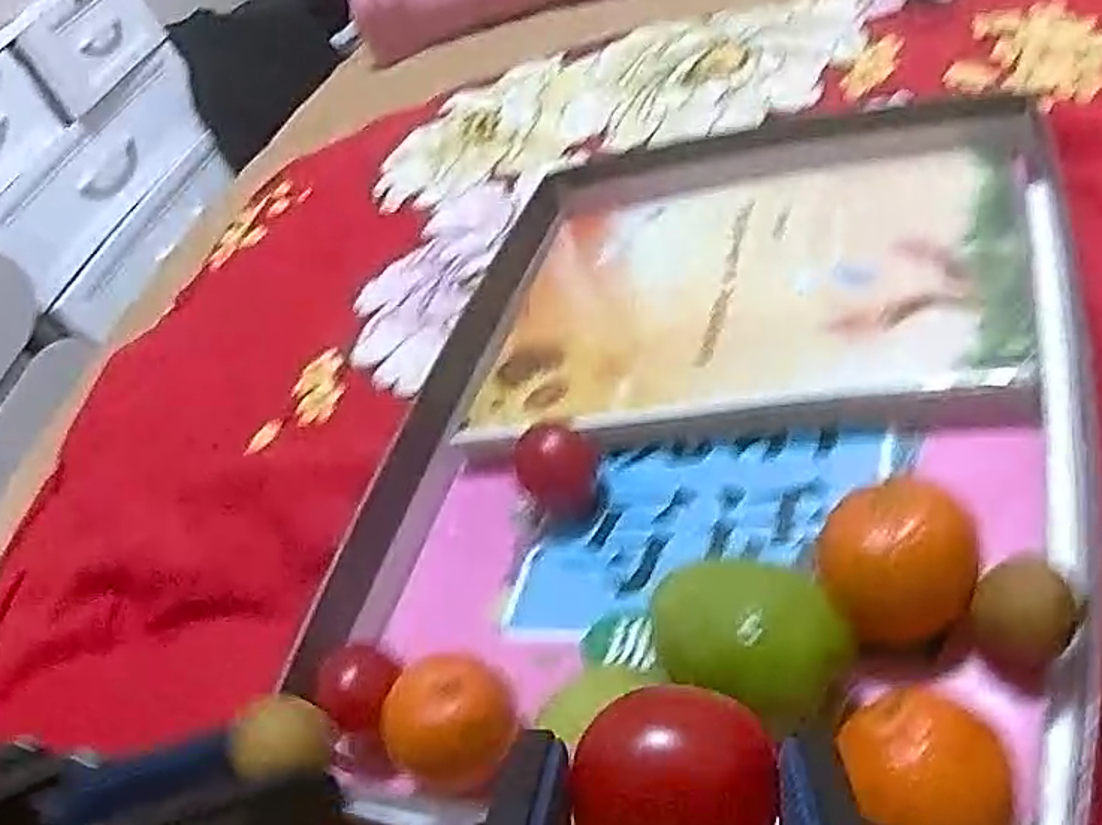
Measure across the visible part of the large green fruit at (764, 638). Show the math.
Actual size ~ 4.9 cm
Edge pixels: (658, 587), (840, 675)
Apparent size = sqrt((840 - 658)**2 + (675 - 587)**2) = 202 px
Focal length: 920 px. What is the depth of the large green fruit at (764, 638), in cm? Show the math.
Distance = focal length * actual size / apparent size = 920 * 4.9 / 202 = 22.3 cm
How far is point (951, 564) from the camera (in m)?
0.209
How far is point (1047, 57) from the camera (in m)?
0.356
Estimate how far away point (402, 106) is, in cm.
68.2
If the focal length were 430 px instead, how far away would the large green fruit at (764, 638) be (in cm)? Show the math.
Distance = focal length * actual size / apparent size = 430 * 4.9 / 202 = 10.4 cm
